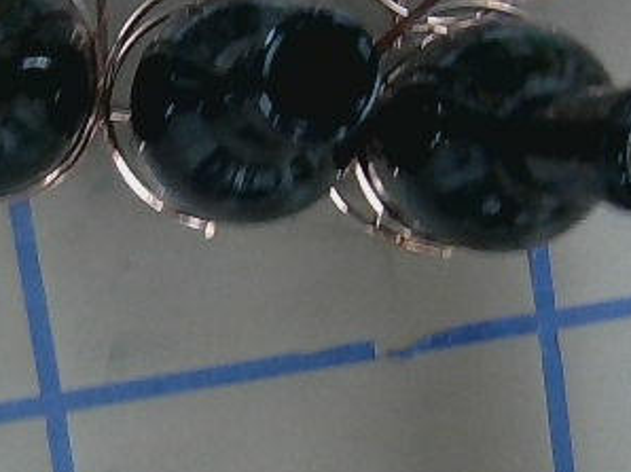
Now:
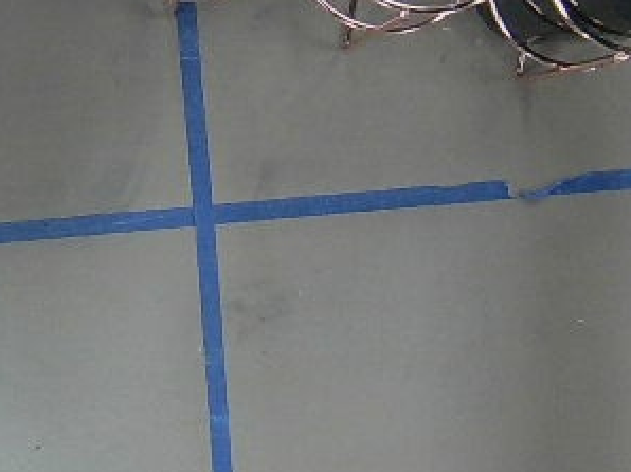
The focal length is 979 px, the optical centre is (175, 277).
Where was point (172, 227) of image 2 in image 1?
[20, 418]
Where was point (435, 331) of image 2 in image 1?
out of view
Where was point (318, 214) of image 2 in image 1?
[176, 393]
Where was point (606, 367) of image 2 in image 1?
out of view
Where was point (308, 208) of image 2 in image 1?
[164, 387]
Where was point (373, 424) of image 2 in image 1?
out of view
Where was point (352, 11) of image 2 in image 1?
hidden
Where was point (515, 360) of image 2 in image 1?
out of view
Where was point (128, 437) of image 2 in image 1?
out of view
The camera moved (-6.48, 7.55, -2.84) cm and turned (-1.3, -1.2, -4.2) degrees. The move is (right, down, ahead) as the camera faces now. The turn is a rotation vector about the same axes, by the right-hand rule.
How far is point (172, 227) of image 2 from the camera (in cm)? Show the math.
In image 1: (20, 418)
Lens distortion: small
Without the rotation = (20, 418) rotated by (1.3, 1.2, 4.2) degrees = (32, 384)
Disparity in y = 384 - 227 = 157 px
Pixels from centre = 384 - 277 = 107 px
Depth = (focal length * move down - pixels from centre * move ahead) / disparity = (979 * 7.55 - 107 * (-2.84)) / 157 = (7391.45 - (-303.88)) / 157 = 7695.33 / 157 = 49.0 cm
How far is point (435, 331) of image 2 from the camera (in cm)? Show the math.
In image 1: out of view, so can't triangulate
Estimated depth ~ 49.7 cm
